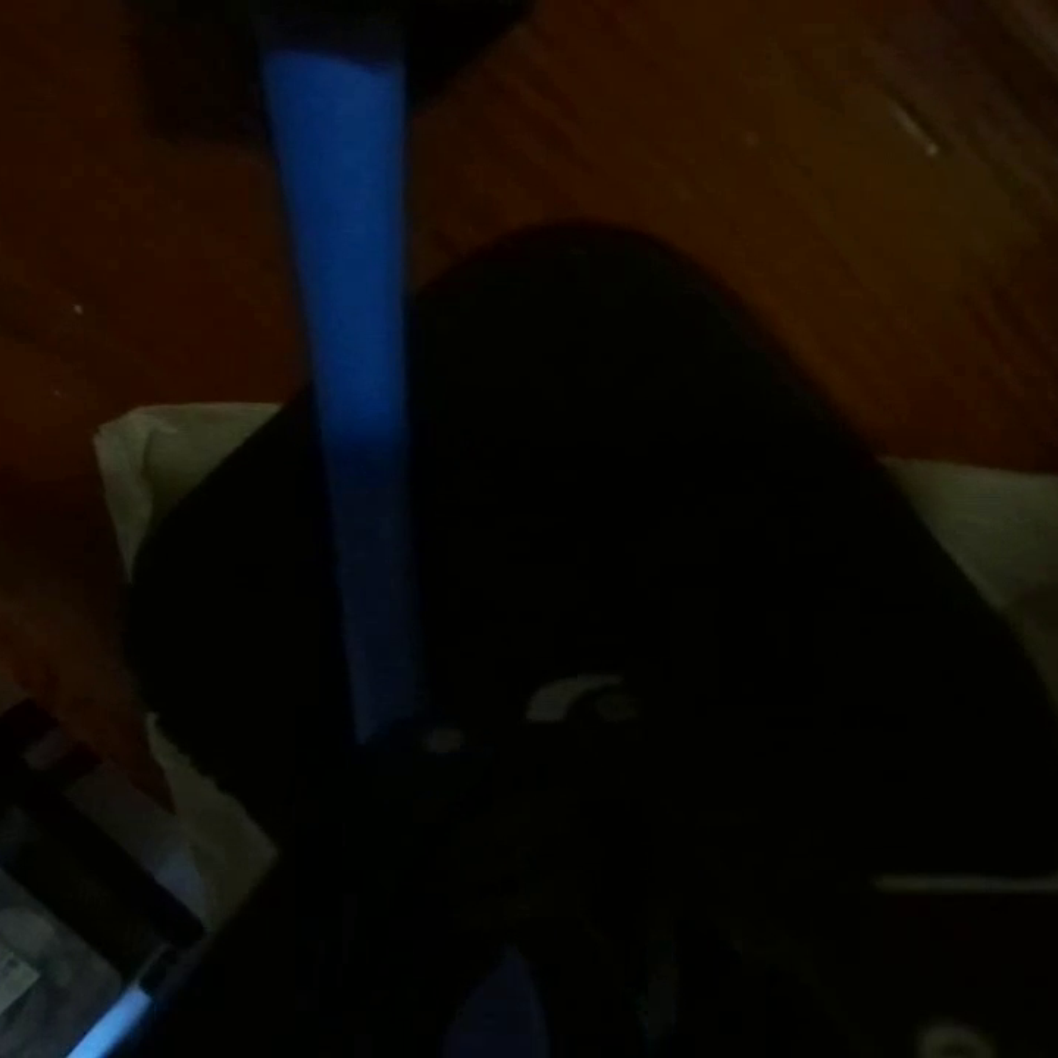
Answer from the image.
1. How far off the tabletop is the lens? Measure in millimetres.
173 mm
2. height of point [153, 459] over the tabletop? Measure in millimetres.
0 mm
